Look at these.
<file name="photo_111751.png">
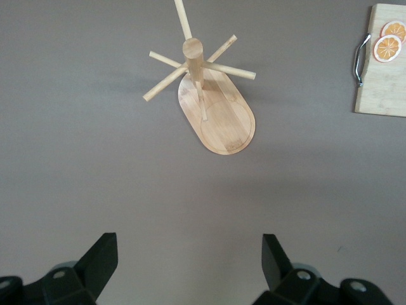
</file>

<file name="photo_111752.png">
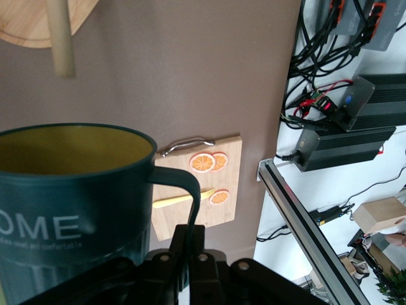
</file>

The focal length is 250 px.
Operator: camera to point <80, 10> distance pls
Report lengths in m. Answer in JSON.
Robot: {"answer_m": 0.307}
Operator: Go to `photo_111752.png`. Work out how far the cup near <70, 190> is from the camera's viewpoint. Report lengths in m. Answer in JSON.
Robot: {"answer_m": 0.088}
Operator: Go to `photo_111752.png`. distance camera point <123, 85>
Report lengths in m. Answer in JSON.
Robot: {"answer_m": 0.399}
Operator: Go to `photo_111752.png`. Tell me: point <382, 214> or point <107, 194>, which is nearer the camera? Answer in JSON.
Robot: {"answer": "point <107, 194>"}
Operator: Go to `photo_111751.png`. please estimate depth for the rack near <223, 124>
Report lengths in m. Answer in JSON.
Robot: {"answer_m": 0.581}
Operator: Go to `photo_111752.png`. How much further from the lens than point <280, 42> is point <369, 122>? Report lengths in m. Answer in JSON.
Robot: {"answer_m": 0.149}
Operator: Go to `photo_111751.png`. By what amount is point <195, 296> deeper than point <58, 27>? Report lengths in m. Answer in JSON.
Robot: {"answer_m": 0.093}
